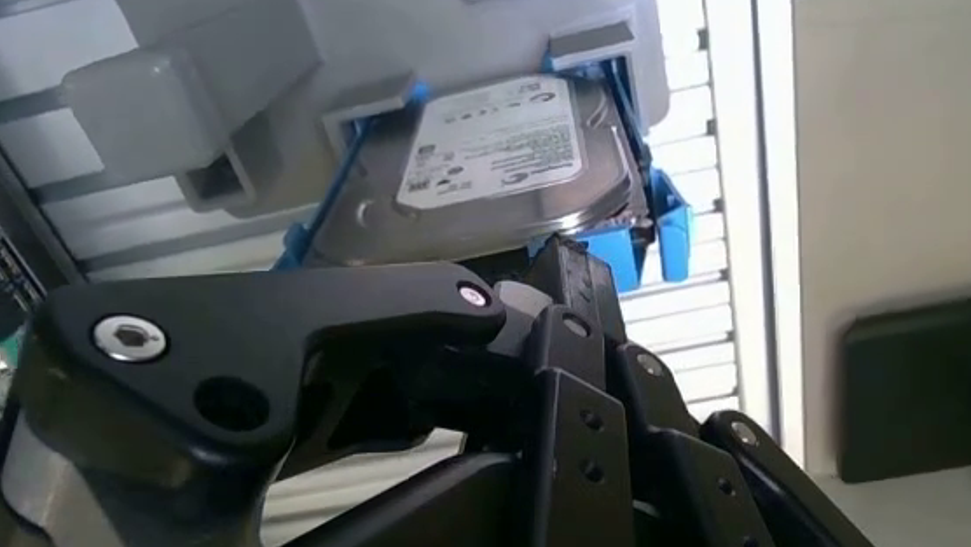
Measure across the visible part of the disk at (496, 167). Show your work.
Physical size ≈ 9.5 cm
Edges: (331, 204), (626, 138)
Size in pixels = √((626 - 331)² + (204 - 138)²) = 302 px
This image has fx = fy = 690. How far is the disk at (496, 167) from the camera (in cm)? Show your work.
Depth = focal length × physical size / size in pixels = 690 × 9.5 / 302 = 21.7 cm
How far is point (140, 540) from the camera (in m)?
0.066
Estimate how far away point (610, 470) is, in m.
0.087
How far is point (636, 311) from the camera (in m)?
0.385
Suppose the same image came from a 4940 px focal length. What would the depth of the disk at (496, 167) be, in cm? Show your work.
Depth = focal length × physical size / size in pixels = 4940 × 9.5 / 302 = 155.4 cm
